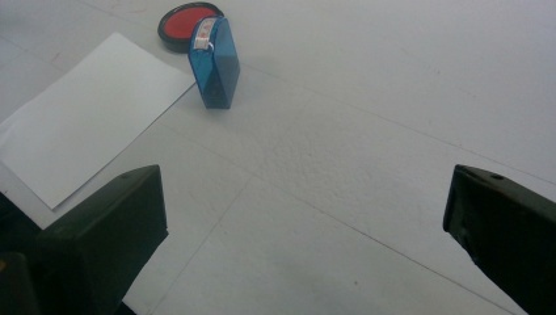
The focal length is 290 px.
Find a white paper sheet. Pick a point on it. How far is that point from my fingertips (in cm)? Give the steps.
Where the fingertips would meet: at (300, 173), depth ≈ 11.2 cm
White paper sheet: at (64, 134), depth ≈ 23.7 cm
Ahead = object depth − fingertip depth = 23.7 − 11.2 = 12.5 cm
Right of the fingertips ≈ -18.7 cm
Down from the fingertips ≈ -2.5 cm
Total distance = √(ahead² + right² + down²) = √(12.5² + (-18.7)² + (-2.5)²) = 22.6 cm
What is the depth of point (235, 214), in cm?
18.9
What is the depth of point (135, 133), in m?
0.232
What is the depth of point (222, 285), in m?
0.166
